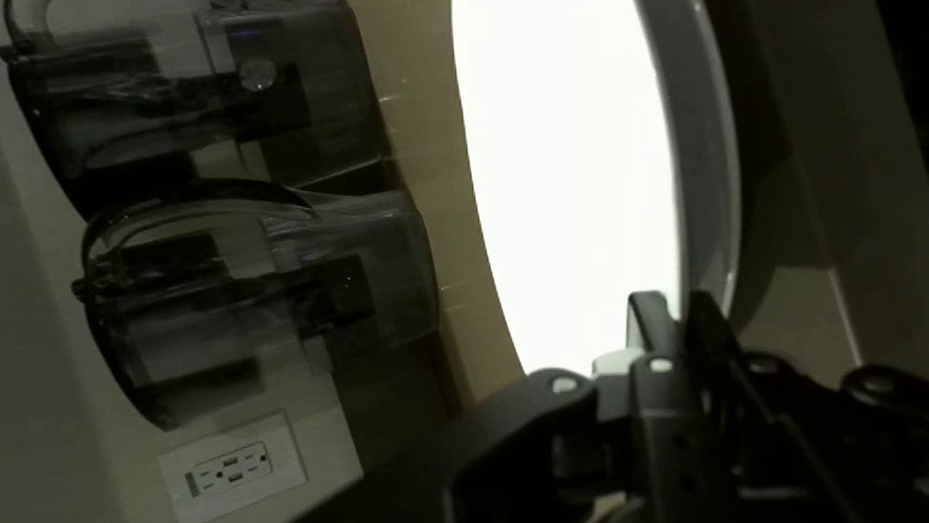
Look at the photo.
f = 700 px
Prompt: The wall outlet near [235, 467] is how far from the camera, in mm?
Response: Close to 699 mm.

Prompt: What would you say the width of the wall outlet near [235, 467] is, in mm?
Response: Maybe 77 mm.

